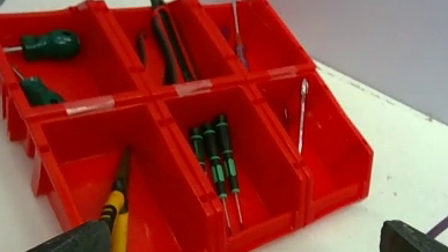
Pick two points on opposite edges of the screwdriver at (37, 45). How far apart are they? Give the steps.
Real span ≈ 6.8 cm
Edge pixels: (14, 46), (80, 44)
Span in the image = √((80 - 14)² + (46 - 44)²) = 66 px
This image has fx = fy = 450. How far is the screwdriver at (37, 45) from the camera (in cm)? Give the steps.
Distance = focal length × real span / span in the image = 450 × 6.8 / 66 = 46.4 cm
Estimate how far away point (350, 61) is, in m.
0.73
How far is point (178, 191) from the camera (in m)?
0.44
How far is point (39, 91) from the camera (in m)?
0.45
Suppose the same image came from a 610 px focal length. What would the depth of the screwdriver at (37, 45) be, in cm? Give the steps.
Distance = focal length × real span / span in the image = 610 × 6.8 / 66 = 62.8 cm
